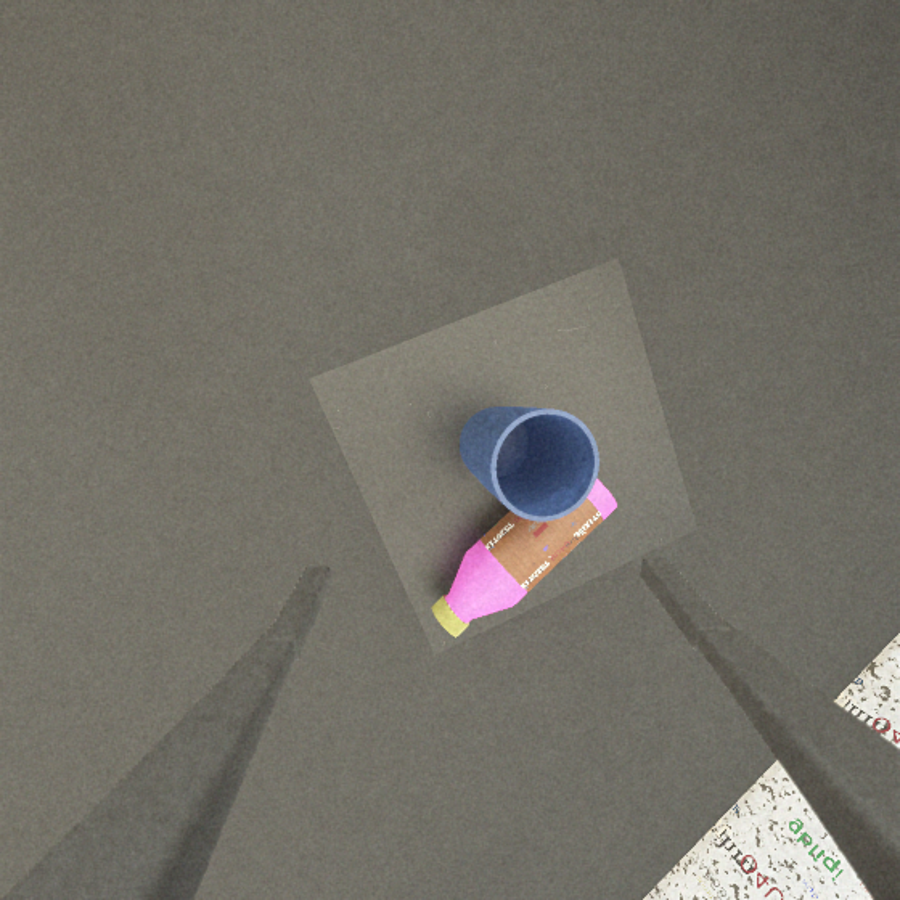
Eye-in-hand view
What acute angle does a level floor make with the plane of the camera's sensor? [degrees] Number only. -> 12
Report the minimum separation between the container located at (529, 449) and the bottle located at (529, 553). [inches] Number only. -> 0.4
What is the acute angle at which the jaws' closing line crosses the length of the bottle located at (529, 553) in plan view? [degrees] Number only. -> 41
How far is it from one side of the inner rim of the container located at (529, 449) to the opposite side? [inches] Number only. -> 2.4
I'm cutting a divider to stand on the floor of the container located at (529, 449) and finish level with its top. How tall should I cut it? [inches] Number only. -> 4.1
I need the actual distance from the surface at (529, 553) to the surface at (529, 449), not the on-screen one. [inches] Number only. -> 3.4
